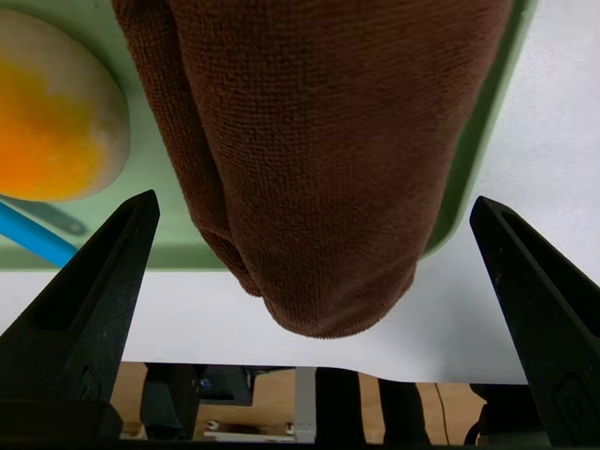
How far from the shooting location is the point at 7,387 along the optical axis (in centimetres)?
5.9

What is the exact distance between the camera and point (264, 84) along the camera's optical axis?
7.5 centimetres

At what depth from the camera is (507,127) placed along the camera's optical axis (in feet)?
0.495

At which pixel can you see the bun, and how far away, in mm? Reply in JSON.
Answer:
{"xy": [12, 99], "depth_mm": 112}

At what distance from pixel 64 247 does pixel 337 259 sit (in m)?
0.134

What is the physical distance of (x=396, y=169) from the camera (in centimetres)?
9.9

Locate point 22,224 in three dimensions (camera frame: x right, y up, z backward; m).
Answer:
(-0.120, 0.000, -0.169)

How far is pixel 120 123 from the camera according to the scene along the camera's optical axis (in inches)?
5.30

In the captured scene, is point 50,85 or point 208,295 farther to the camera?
point 208,295

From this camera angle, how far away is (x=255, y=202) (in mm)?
98

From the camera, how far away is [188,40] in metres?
0.074

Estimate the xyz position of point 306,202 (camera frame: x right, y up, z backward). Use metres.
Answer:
(0.001, 0.005, -0.097)

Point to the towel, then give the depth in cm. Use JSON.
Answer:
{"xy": [313, 125], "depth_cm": 8.2}

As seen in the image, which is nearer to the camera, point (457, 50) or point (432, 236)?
point (457, 50)

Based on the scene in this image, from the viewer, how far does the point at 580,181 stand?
168 millimetres

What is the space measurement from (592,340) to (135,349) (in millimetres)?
293

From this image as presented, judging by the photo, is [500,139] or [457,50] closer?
[457,50]

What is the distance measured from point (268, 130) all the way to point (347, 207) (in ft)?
0.101

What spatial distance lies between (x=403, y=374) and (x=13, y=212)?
27.2cm
